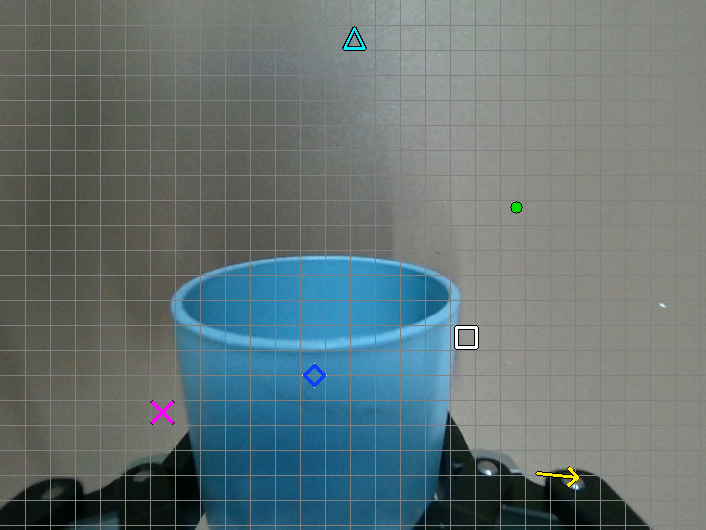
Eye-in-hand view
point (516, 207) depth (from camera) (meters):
0.185
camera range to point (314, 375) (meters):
0.085
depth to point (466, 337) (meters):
0.183
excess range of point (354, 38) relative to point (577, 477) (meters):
0.077
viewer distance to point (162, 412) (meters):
0.171
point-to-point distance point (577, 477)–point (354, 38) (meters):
0.176
